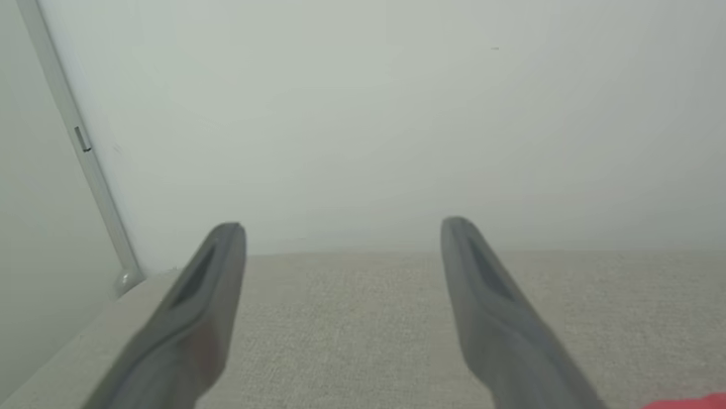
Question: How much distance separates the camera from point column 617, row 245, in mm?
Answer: 582

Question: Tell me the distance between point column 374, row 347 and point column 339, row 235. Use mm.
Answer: 336

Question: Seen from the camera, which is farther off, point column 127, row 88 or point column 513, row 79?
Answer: point column 127, row 88

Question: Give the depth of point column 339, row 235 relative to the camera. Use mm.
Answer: 672

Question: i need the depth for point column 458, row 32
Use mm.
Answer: 532

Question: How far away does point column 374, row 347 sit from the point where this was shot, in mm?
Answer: 343

